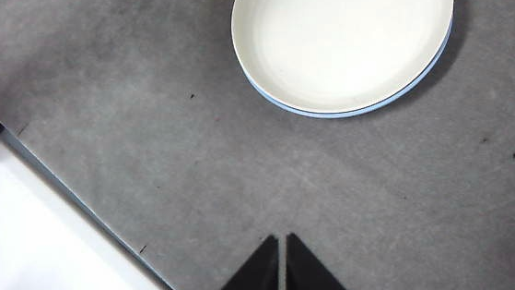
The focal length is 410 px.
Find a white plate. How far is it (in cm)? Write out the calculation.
Position in the image: (343, 11)
Opposite edges: (232, 22), (450, 22)
Span in the image = 450 - 232 = 218 px
Physical span ≈ 19.8 cm
Distance = focal length · physical span / span in the image = 410 · 19.8 / 218 = 37.2 cm
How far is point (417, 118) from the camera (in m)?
0.358
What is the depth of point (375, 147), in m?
0.360
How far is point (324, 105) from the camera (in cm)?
37.3
